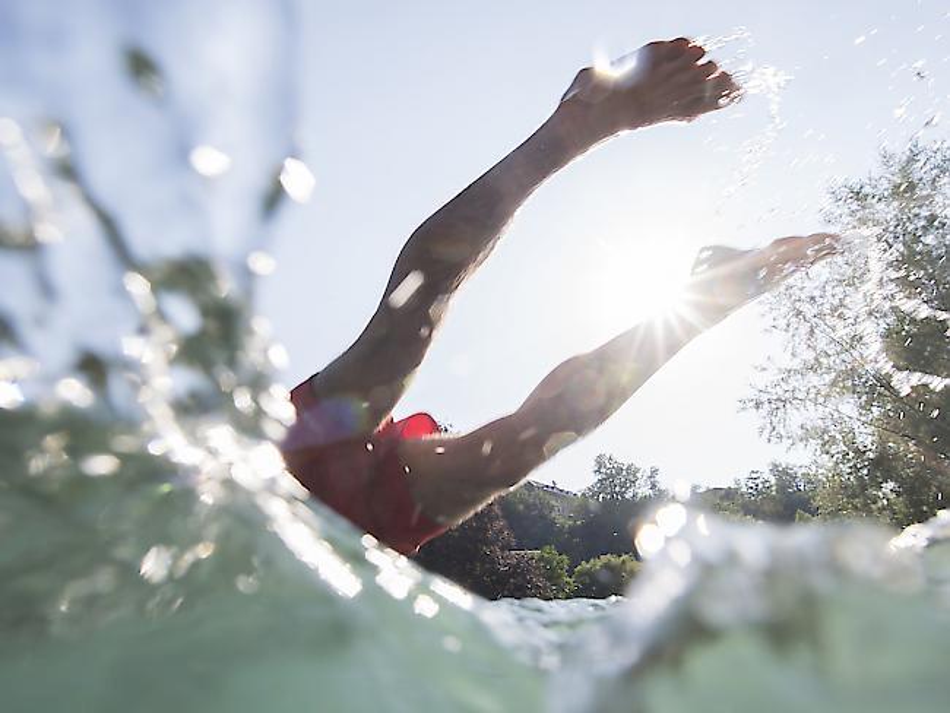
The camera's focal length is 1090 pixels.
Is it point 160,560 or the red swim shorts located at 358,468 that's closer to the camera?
point 160,560
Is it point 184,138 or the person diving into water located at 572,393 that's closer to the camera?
point 184,138
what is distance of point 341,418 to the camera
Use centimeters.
around 173.3 cm
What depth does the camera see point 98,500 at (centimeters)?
around 88.6 cm
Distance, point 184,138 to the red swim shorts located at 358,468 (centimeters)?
around 84.3 cm
